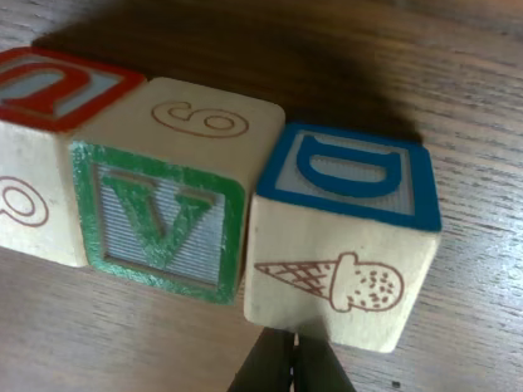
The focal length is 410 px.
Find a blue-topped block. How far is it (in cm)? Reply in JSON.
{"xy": [340, 171], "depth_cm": 6.9}
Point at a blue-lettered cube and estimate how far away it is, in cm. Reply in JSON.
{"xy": [346, 226], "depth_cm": 6.0}
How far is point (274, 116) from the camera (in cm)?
7.9
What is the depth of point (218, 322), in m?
0.130
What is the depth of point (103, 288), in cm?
13.1
